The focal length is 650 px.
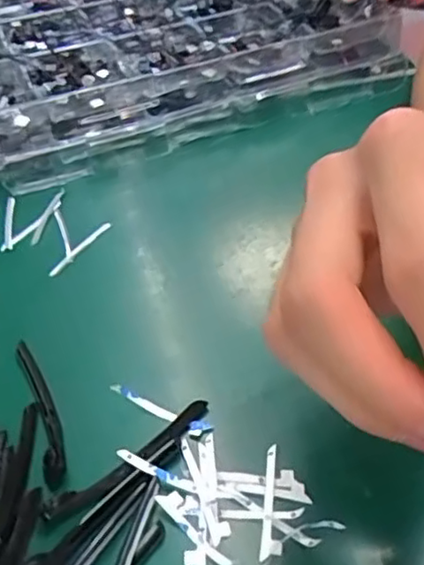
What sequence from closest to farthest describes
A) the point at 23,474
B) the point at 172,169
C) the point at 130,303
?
the point at 23,474, the point at 130,303, the point at 172,169

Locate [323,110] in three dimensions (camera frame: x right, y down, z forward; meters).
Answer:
(0.071, -0.109, 0.422)

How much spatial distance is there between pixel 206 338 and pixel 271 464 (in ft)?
0.225

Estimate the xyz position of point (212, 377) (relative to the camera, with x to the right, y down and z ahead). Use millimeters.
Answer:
(0, 40, 263)

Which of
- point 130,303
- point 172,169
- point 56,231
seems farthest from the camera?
point 172,169

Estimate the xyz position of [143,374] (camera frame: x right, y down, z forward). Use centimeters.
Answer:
(-2.9, 3.9, 26.7)

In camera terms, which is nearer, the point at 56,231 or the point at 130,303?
the point at 130,303

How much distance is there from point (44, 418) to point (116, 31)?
307 millimetres

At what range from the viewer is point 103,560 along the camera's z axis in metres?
0.207

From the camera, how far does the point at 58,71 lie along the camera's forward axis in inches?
16.40

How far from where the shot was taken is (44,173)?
382 mm

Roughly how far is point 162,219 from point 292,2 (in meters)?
0.236

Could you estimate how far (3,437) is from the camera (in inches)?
9.65

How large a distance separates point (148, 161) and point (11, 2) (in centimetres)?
22.6

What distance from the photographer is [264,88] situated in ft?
1.329

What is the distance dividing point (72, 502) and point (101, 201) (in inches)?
7.22

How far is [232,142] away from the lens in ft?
1.319

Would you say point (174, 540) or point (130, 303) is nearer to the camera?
point (174, 540)

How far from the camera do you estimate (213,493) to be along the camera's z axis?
0.726ft

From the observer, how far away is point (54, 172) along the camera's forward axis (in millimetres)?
384

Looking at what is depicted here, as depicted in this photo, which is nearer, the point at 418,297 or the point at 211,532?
the point at 418,297

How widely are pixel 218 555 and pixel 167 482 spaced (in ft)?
0.104

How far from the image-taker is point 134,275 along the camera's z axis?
0.316 m
